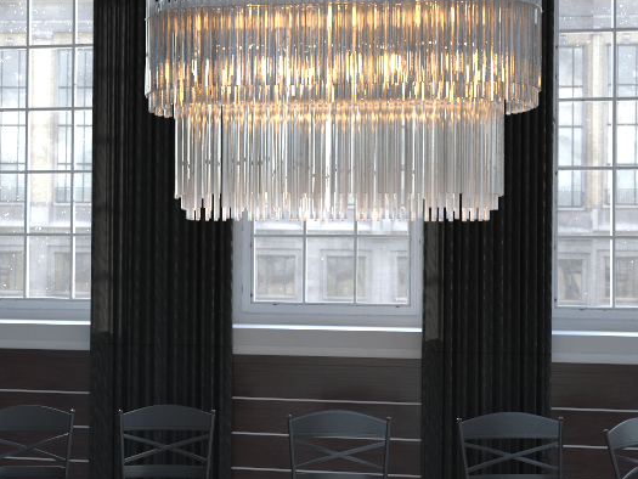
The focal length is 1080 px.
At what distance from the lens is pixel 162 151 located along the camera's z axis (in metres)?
5.32

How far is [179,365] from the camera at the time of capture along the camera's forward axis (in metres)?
5.31

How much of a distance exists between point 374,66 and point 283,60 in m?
0.28

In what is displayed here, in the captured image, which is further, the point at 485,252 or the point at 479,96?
the point at 485,252

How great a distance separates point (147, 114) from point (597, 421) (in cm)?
261

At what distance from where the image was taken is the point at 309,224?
5675mm

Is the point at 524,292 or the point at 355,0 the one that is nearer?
the point at 355,0

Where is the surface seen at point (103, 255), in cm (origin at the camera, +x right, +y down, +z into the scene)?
(-108, 8, 535)

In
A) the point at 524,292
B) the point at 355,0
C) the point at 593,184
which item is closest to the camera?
the point at 355,0

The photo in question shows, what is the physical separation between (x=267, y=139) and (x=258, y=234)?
2.34 metres

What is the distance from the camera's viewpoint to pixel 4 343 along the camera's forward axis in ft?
17.9

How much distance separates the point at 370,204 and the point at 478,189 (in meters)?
0.33

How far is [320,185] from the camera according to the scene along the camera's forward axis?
336 centimetres

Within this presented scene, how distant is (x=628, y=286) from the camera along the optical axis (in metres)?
5.53

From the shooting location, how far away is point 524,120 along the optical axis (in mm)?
5165

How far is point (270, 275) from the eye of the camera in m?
5.69

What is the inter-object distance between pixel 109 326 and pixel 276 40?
8.03ft

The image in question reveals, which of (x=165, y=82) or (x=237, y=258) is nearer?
(x=165, y=82)

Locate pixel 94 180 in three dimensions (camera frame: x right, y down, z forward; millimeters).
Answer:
(-1127, -296, 5327)

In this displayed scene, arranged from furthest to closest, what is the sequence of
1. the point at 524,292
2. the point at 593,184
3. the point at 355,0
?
the point at 593,184 > the point at 524,292 > the point at 355,0

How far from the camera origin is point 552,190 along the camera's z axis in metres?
5.14

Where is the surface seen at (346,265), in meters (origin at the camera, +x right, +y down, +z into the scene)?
(0.14, 0.14, 5.65)

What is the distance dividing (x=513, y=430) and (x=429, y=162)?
59.0 inches
